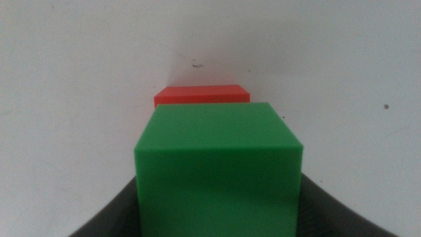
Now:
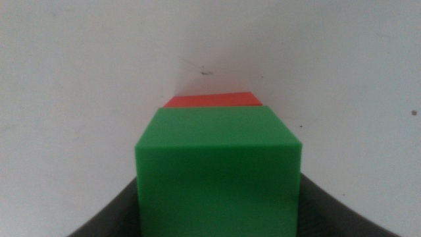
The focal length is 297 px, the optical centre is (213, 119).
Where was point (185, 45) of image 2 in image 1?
[178, 39]
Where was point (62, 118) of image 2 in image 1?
[58, 106]
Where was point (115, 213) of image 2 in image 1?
on the gripper
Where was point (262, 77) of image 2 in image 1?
[249, 70]
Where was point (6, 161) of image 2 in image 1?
[1, 147]
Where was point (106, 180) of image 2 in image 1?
[100, 167]
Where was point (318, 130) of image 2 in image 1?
[300, 121]
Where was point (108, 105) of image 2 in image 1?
[103, 94]
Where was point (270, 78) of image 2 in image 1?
[256, 72]
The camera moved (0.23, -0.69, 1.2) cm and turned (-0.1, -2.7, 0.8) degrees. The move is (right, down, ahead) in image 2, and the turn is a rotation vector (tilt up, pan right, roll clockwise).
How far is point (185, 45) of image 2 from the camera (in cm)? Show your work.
Match in image 1: (178, 39)
Lens distortion: small
Without the rotation = (178, 39) rotated by (0.1, 2.7, -0.8) degrees = (191, 39)
Disparity in x = 191 - 185 = 6 px, too small to triangulate
Depth: about 17.7 cm
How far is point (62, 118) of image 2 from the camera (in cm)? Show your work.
Match in image 1: (58, 106)
Lens distortion: small
Without the rotation = (58, 106) rotated by (0.1, 2.7, -0.8) degrees = (75, 108)
Disparity in x = 75 - 62 = 13 px
Pixels from centre = 75 - 213 = -138 px
Depth = (focal length * move right - pixels from centre * move ahead) / disparity = (297 * 0.23 - (-138) * 1.2) / 13 = (68.31 - (-165.6)) / 13 = 233.91 / 13 = 18.0 cm
